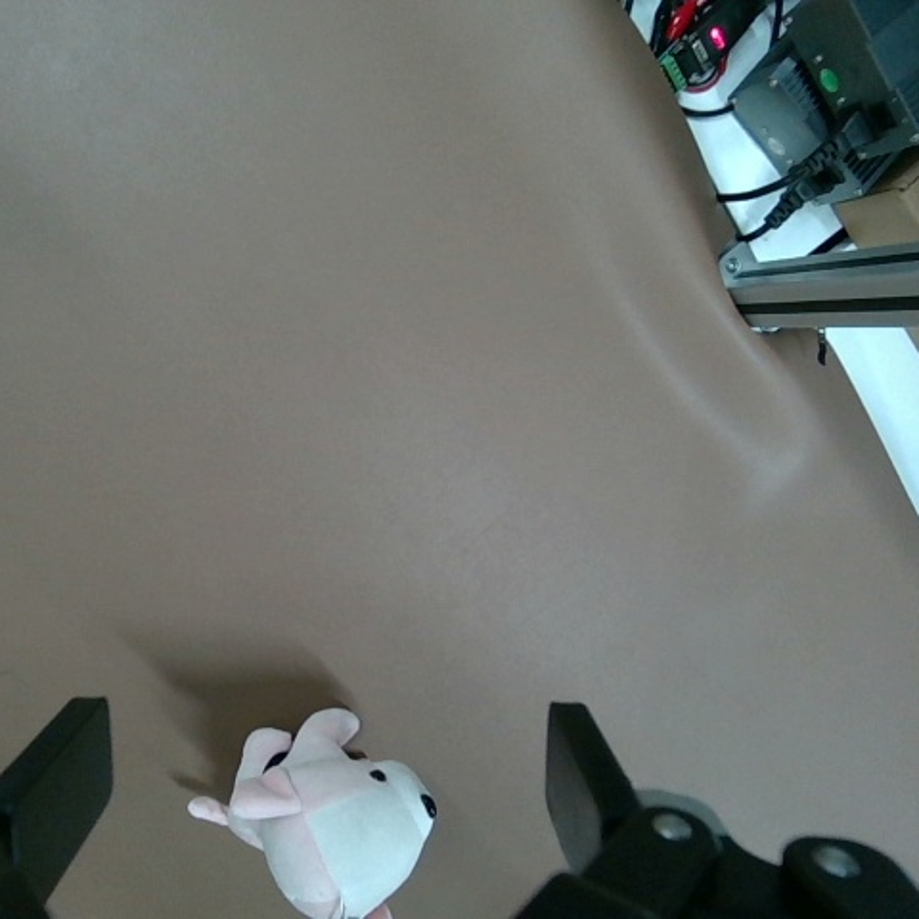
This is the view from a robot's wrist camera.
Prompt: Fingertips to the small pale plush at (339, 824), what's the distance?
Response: The fingertips are 30.2 centimetres from the small pale plush at (339, 824).

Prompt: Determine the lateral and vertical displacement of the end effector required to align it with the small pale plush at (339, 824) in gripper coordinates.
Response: To line the gripper up with the small pale plush at (339, 824) in its own frame, it should move 1.2 centimetres to the left and 16.8 centimetres down.

